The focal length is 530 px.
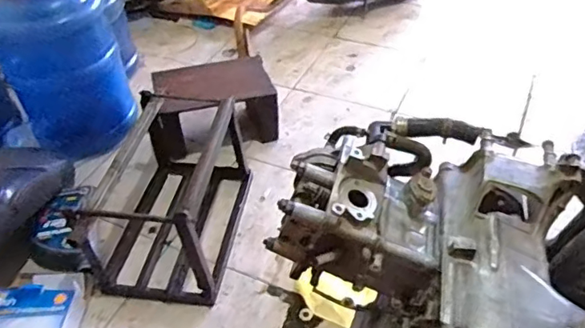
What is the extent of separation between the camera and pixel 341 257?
60.8cm

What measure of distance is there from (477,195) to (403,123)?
0.404ft

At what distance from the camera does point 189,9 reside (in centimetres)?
194.2

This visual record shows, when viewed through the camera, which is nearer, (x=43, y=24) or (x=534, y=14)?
(x=43, y=24)

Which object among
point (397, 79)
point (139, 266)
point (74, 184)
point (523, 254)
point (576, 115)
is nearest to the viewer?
point (523, 254)

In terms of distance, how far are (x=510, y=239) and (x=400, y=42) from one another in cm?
126.9

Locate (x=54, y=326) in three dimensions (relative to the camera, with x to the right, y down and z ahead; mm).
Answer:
(-417, 285, 927)

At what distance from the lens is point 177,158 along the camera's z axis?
1.316 metres

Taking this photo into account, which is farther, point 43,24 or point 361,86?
point 361,86

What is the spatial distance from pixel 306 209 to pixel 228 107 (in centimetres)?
56.3

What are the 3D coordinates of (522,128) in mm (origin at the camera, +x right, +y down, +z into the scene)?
(610, -94, 1396)

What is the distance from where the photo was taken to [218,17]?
1947 mm

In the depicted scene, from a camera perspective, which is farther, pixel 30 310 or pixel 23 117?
pixel 23 117

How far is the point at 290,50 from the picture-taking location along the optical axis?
1.775 meters

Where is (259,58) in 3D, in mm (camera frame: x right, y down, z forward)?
(-107, -340, 1702)

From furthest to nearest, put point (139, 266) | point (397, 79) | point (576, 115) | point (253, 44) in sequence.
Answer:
point (253, 44) > point (397, 79) > point (576, 115) > point (139, 266)

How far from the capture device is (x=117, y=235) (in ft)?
3.794

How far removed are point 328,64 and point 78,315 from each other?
1.060 metres

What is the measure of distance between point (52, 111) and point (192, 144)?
0.356 metres

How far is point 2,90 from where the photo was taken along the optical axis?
1367mm

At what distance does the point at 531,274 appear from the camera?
1.879 feet

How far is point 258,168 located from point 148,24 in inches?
37.51

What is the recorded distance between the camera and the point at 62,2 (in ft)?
3.824
